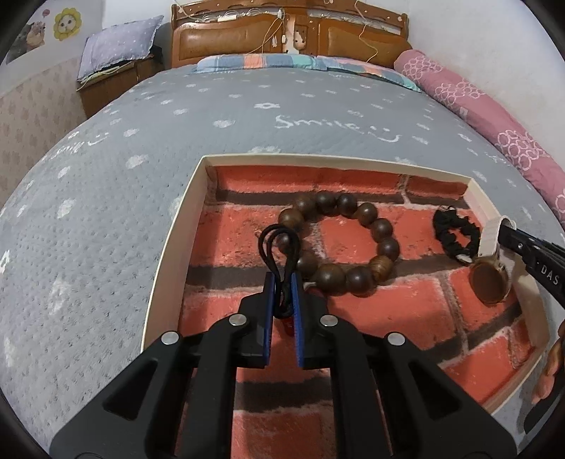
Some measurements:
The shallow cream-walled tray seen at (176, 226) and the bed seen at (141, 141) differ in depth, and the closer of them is the shallow cream-walled tray.
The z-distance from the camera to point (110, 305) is 12 centimeters.
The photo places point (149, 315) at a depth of 9 centimeters.
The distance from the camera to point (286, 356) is 11 centimeters.
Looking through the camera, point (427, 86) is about 86 centimeters away.
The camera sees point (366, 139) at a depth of 32 centimeters.
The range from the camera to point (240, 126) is 33 centimeters.
